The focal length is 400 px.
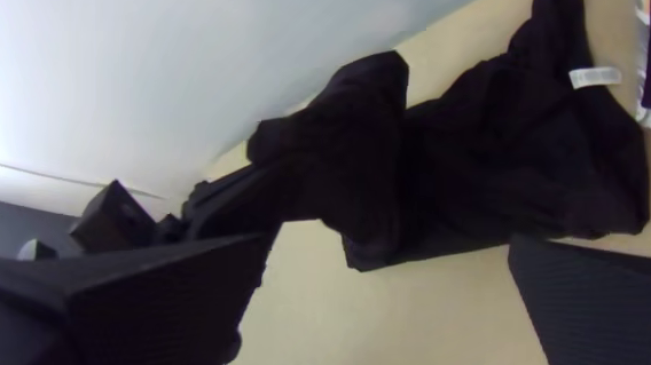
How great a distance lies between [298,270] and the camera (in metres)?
0.609

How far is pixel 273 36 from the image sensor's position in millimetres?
538

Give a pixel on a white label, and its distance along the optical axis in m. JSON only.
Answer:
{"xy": [595, 78], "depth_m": 0.275}

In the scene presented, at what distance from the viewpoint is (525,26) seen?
32.4 cm

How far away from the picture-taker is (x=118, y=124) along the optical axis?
0.752m

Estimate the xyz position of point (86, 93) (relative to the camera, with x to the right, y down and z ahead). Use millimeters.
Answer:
(-459, -152, 631)

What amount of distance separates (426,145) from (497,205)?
0.102m

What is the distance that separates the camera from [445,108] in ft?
1.275

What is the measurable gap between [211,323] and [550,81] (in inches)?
13.04

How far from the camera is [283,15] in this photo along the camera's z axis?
0.500 meters

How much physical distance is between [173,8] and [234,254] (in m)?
0.488

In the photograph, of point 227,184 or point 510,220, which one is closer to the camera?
point 227,184

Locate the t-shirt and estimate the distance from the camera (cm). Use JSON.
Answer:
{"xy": [526, 158], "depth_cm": 31.8}

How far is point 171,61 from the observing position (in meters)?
0.577

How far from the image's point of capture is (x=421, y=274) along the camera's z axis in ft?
1.394

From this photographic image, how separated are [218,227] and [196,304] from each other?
14.6 cm

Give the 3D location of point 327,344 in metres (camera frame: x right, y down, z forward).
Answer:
(-0.004, 0.235, 0.536)

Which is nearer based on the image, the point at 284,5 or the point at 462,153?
the point at 462,153

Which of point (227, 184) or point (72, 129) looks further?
point (72, 129)
